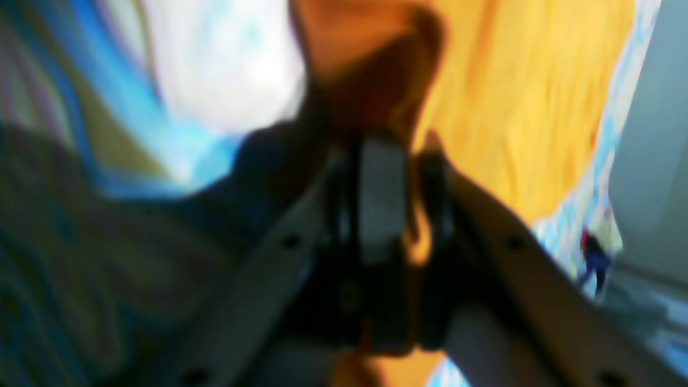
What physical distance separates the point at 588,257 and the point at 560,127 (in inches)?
20.83

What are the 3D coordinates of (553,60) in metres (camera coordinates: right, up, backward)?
(0.122, 0.077, -0.293)

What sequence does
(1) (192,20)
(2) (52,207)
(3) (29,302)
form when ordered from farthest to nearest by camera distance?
1. (3) (29,302)
2. (2) (52,207)
3. (1) (192,20)

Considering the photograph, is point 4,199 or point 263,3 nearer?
point 263,3

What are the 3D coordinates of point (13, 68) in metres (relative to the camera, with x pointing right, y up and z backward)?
(-0.059, 0.022, -0.100)

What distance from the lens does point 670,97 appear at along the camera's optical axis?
725 mm

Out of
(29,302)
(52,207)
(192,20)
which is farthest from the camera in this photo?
(29,302)

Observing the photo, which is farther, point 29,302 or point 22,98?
point 29,302

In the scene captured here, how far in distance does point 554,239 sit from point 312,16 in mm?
471

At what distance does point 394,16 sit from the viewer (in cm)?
10.8

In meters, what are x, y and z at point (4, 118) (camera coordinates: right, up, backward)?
(-0.065, 0.014, -0.108)

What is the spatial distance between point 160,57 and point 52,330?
0.299 ft

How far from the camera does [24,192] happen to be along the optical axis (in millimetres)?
117

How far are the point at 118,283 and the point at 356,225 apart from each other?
0.056 metres

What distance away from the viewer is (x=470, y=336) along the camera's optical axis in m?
0.090

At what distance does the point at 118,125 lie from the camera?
9.5 cm

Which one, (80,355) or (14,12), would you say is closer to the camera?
(14,12)

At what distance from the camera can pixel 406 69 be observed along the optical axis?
0.376 ft

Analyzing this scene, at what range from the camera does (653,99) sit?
736mm

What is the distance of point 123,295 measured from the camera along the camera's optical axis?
119 mm

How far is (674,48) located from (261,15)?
0.794 metres

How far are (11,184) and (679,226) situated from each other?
35.10 inches

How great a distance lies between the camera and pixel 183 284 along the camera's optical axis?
0.111 m
